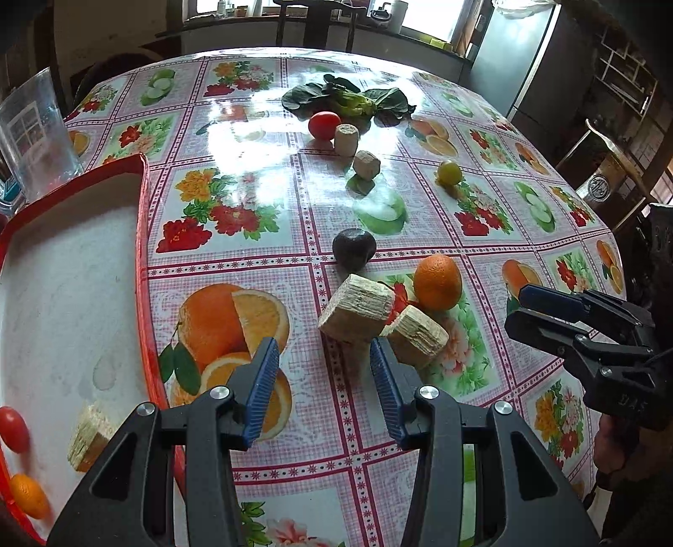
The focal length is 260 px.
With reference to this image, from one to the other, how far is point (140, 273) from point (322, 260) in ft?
0.36

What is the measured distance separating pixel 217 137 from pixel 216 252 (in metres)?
0.15

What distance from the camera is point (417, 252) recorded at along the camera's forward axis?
0.606ft

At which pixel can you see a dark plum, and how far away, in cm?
(354,249), 15.4 cm

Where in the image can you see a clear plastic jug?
(36, 135)

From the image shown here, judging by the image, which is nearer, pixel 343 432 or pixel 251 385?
pixel 251 385

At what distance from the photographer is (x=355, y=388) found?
0.13 meters

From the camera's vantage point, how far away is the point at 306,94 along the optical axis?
27.3 centimetres

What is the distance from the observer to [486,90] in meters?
1.03

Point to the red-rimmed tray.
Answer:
(143,269)

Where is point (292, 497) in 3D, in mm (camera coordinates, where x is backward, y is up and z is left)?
(-93, -110, 15)

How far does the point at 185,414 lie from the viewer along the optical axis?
6.8 centimetres

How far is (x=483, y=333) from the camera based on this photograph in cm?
15.7

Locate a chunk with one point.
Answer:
(88, 438)

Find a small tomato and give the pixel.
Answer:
(14, 429)

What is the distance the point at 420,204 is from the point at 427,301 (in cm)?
10.7

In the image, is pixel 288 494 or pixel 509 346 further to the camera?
pixel 509 346

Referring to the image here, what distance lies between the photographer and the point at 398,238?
188 millimetres

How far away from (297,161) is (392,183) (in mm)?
90

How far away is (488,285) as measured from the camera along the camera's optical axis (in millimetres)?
181

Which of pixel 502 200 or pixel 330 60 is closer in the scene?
pixel 502 200

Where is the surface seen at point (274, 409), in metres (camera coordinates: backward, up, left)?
(-0.117, -0.067, 0.025)

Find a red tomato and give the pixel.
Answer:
(324,125)
